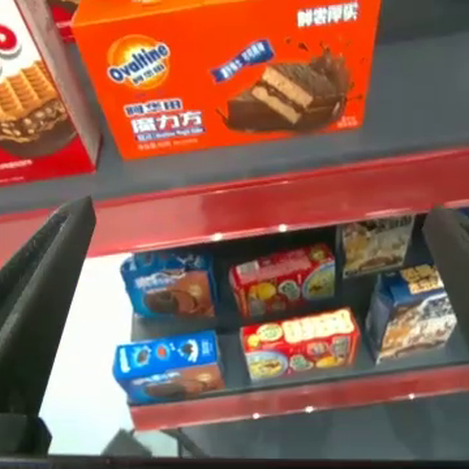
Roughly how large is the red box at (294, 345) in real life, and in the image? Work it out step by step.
Actual span ≈ 14.5 cm
Edge pixels: (245, 355), (359, 334)
Span in pixels = sqrt((359 - 245)^2 + (355 - 334)^2) = 116 px
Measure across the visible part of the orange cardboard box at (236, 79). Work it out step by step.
Actual span ≈ 16.5 cm
Edge pixels: (91, 79), (368, 79)
Span in pixels = 368 - 91 = 277 px
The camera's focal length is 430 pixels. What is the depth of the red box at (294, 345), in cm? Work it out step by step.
Depth = focal length * actual span / span in pixels = 430 * 14.5 / 116 = 53.8 cm
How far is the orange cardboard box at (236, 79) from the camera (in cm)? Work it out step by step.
Depth = focal length * actual span / span in pixels = 430 * 16.5 / 277 = 25.6 cm
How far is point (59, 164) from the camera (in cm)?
27.8
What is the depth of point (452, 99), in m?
0.30
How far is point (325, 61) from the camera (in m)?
0.25
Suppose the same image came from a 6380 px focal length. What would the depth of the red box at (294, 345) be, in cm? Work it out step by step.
Depth = focal length * actual span / span in pixels = 6380 * 14.5 / 116 = 797.5 cm
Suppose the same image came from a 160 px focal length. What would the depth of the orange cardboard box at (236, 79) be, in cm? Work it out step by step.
Depth = focal length * actual span / span in pixels = 160 * 16.5 / 277 = 9.5 cm
